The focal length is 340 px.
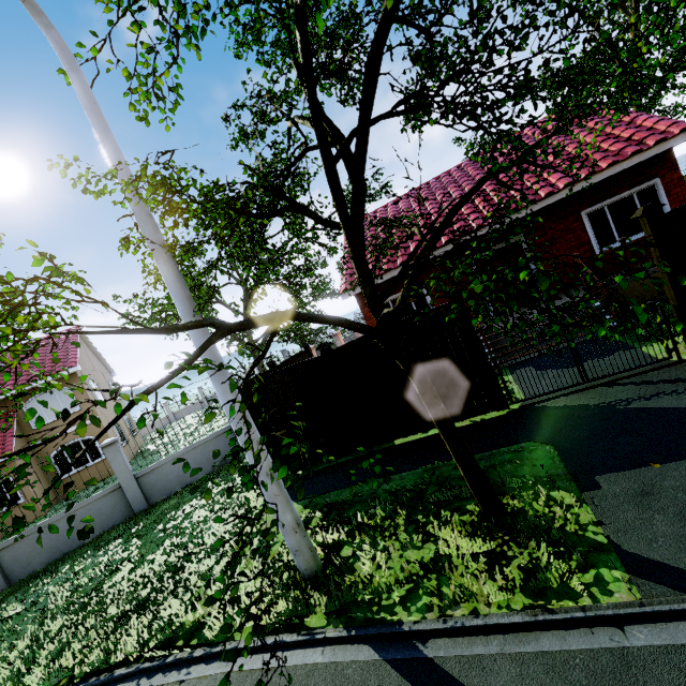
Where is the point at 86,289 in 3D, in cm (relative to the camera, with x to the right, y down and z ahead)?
(-154, -32, 205)

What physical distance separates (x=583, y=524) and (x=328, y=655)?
3062 mm

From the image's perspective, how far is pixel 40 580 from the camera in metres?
8.69

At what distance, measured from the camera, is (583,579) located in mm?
3215

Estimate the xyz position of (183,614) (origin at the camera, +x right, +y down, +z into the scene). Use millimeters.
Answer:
(-2317, 3955, 4992)

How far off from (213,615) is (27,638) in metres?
4.54

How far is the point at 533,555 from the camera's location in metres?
3.65

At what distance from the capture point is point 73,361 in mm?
18781

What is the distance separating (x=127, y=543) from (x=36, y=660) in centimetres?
334

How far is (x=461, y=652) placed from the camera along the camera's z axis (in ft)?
10.1

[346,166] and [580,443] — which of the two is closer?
[346,166]

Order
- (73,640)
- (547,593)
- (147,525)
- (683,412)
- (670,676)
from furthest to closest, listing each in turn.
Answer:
1. (147,525)
2. (73,640)
3. (683,412)
4. (547,593)
5. (670,676)

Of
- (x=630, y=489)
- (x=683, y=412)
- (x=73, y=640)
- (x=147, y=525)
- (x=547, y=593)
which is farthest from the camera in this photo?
(x=147, y=525)

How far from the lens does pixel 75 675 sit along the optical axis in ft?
16.1

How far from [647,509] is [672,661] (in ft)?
4.89

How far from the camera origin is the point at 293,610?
14.1 ft

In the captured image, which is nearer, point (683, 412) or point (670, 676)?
point (670, 676)

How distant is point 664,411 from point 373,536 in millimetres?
4463

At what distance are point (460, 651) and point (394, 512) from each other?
7.10 ft

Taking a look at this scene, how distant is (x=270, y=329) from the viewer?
3344 cm

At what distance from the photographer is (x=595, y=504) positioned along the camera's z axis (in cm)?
388

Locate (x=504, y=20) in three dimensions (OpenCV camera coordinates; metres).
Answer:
(1.23, -2.45, 2.61)

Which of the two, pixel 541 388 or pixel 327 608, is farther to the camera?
pixel 541 388
